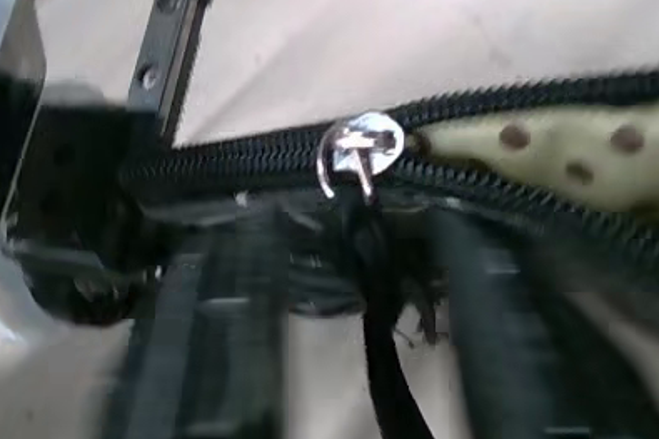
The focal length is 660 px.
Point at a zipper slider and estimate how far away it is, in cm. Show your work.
Pixel: (364, 146)
Opposite edges: (323, 136), (382, 171)
Span in the image = sqrt((382 - 323)^2 + (171 - 136)^2) = 69 px
Real span: about 1.0 cm
Depth = focal length * real span / span in the image = 660 * 1.0 / 69 = 9.6 cm
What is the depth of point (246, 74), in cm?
32.1
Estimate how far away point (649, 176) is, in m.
0.081
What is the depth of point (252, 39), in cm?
33.7
